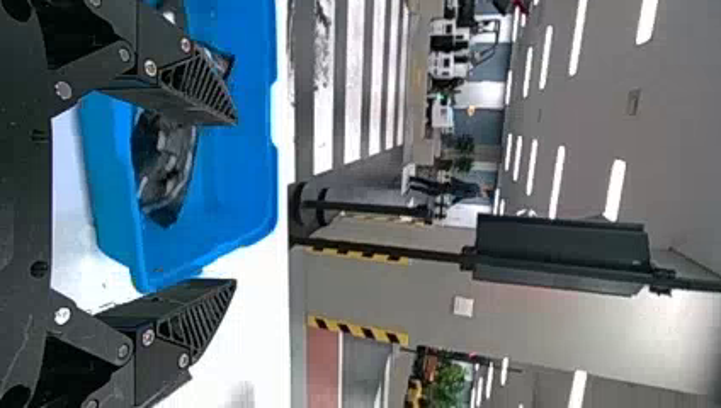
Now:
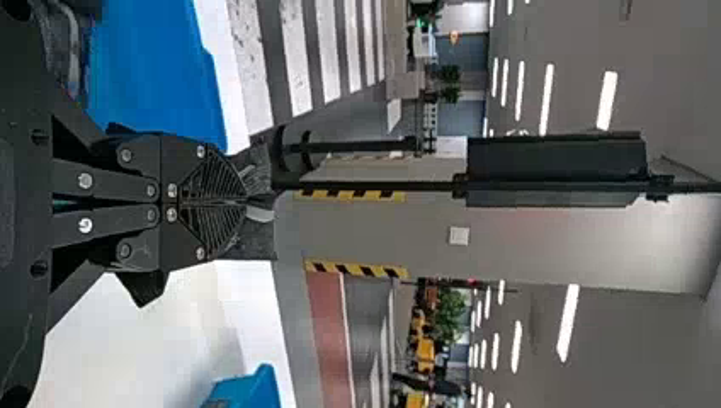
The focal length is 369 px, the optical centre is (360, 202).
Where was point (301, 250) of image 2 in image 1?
[305, 304]
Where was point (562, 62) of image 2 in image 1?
[573, 144]
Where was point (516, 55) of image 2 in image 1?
[529, 133]
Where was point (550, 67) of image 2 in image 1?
[561, 148]
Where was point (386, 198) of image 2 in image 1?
[394, 261]
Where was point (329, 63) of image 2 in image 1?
[352, 127]
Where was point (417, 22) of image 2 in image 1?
[437, 95]
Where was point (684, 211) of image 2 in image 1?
[687, 307]
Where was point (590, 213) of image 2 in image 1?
[596, 298]
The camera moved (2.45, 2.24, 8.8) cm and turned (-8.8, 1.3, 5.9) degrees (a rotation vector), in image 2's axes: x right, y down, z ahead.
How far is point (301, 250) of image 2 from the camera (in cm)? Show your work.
Match in image 1: (305, 304)
Lens distortion: small
With the camera's turn undone = (305, 304) rotated by (8.8, -1.3, -5.9) degrees = (306, 251)
Disparity in x = 306 − 301 = 5 px, too small to triangulate
Depth by eye ≈ 283.9 cm
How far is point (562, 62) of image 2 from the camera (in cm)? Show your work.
Match in image 1: (573, 144)
Lens distortion: small
With the camera's turn undone = (573, 144) rotated by (8.8, -1.3, -5.9) degrees = (560, 63)
Disparity in x = 560 − 562 = -2 px, too small to triangulate
Depth by eye ≈ 541.8 cm
